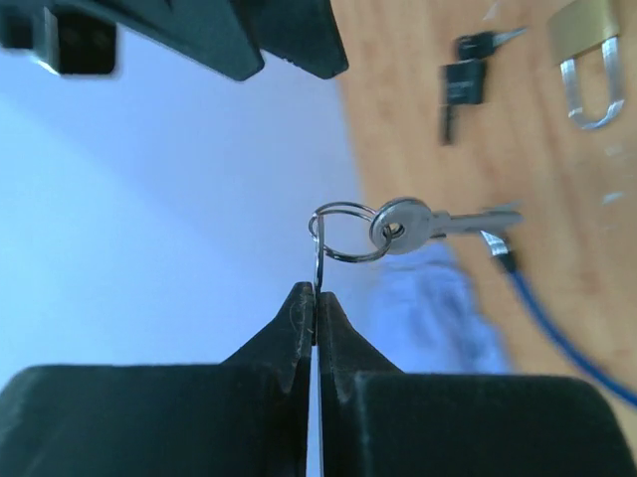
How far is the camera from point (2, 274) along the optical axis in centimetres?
62.5

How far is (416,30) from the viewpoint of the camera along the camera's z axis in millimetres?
614

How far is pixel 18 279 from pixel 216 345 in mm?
309

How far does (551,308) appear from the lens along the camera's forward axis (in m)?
0.460

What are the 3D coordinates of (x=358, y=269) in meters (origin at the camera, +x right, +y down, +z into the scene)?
(0.077, 0.060, 0.823)

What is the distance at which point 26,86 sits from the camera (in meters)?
0.681

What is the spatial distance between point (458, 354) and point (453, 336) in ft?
0.076

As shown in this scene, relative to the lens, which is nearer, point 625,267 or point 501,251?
point 625,267

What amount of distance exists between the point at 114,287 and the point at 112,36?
0.507 metres

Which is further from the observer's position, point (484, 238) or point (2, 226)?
point (2, 226)

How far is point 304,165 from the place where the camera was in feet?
2.738

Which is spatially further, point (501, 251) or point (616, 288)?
point (501, 251)

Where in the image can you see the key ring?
(318, 260)

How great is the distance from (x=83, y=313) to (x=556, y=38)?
2.315 ft

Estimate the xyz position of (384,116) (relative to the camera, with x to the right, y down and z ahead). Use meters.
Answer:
(0.111, -0.205, 0.723)

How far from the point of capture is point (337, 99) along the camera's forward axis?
0.882m

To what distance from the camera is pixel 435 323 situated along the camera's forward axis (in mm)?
566

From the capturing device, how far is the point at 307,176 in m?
0.832
